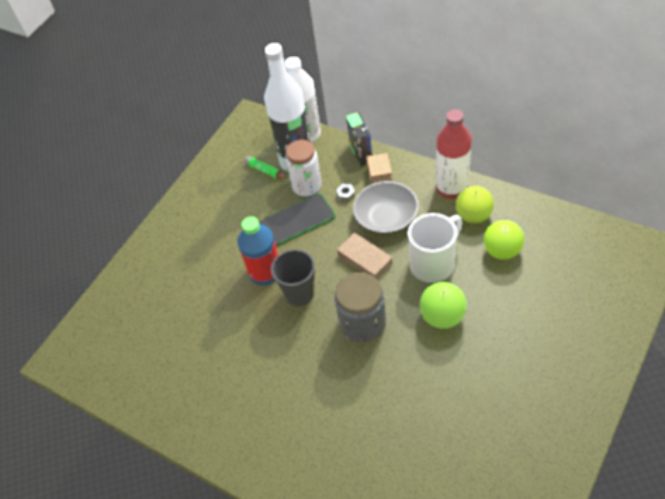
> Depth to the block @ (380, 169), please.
5 feet.
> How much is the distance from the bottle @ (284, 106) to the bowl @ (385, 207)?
1 foot.
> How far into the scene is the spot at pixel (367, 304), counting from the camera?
4 feet.
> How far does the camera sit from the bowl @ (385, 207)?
5 feet.
